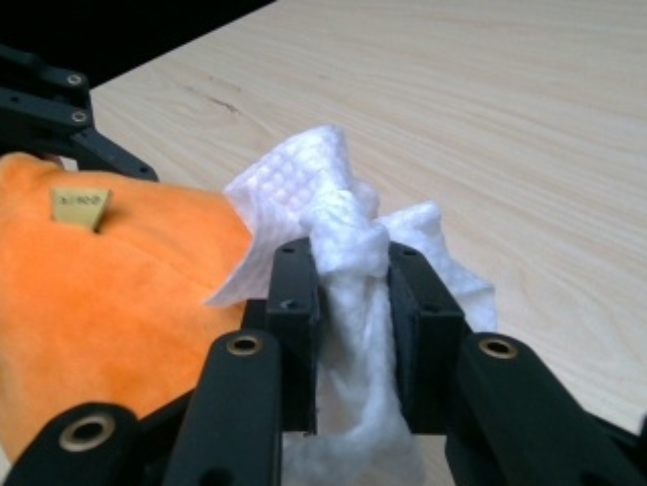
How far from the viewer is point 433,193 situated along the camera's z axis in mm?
261

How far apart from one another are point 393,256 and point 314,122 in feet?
0.870

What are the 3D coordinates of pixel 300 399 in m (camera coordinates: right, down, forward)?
(-0.004, 0.026, 0.074)

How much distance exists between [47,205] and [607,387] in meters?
0.204

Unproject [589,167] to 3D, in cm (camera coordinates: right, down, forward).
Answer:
(15.0, -4.3, 25.6)

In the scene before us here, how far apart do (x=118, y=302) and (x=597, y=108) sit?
0.313m

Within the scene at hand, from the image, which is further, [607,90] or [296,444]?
[607,90]

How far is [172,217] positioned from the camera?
0.117 metres

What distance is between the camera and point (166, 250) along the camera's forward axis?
104mm

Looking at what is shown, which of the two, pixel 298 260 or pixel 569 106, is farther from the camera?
pixel 569 106

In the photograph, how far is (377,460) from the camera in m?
0.080

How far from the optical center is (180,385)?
0.096 m

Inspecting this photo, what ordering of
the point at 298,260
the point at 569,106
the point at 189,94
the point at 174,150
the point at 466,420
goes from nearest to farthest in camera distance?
the point at 466,420
the point at 298,260
the point at 569,106
the point at 174,150
the point at 189,94

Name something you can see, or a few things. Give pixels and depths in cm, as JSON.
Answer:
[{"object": "plush", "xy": [96, 294], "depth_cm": 11.8}, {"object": "wipe", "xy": [356, 264], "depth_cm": 9.0}]

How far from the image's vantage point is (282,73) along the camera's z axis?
16.27 inches

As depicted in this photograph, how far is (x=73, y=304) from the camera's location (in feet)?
0.385

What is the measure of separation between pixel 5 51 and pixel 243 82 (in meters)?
0.269

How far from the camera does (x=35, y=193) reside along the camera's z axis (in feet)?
0.418
